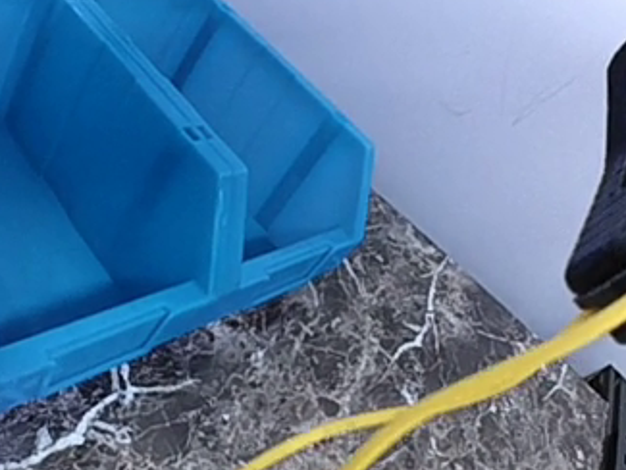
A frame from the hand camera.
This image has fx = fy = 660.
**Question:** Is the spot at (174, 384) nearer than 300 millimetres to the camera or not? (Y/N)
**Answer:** N

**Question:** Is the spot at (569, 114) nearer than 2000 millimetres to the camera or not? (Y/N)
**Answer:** Y

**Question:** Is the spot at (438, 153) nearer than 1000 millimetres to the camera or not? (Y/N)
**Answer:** Y

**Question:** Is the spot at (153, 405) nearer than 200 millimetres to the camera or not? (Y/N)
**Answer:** N

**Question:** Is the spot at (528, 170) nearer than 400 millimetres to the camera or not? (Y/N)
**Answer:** N

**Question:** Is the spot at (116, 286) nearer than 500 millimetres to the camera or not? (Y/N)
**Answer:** Y

